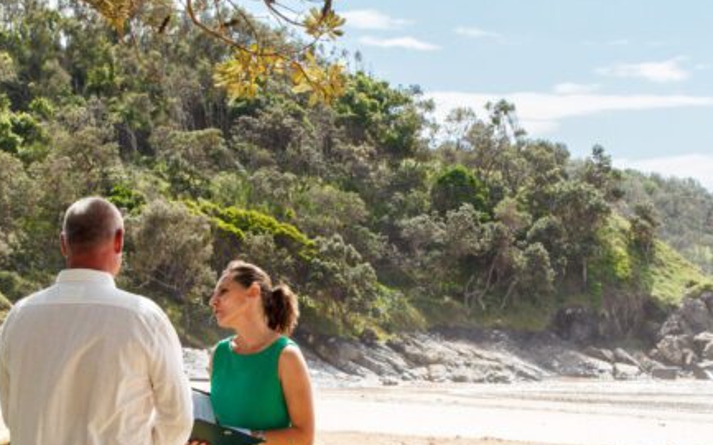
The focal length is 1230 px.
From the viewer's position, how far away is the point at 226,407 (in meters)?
4.44

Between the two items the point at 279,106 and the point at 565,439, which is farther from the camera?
the point at 279,106

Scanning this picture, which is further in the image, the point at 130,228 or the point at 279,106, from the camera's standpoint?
the point at 279,106

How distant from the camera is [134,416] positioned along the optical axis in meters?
3.36

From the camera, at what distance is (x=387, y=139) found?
7704cm

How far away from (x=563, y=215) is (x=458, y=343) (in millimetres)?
14613

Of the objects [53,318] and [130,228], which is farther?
[130,228]

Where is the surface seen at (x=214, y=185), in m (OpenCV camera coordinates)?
(-7.30, -1.87, 63.49)

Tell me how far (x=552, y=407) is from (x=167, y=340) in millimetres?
30455

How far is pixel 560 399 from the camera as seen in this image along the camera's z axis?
3818cm

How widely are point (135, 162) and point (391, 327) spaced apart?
1668 centimetres

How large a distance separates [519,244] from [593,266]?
4.85m

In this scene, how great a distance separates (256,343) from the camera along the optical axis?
439cm

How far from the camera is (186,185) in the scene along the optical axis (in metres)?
62.8

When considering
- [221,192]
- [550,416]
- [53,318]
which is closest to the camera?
[53,318]

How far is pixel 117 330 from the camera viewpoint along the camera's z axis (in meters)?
3.33

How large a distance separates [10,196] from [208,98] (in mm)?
24394

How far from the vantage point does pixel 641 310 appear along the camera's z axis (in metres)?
70.2

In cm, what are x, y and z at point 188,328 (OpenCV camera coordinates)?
(-680, 430, 4934)

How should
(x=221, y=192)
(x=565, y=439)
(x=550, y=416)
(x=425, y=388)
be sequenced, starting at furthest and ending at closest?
1. (x=221, y=192)
2. (x=425, y=388)
3. (x=550, y=416)
4. (x=565, y=439)

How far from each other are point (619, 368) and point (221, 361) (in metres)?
59.9

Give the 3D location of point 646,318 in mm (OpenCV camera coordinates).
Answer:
(16585, 5528, 69992)

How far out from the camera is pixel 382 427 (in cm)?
2372
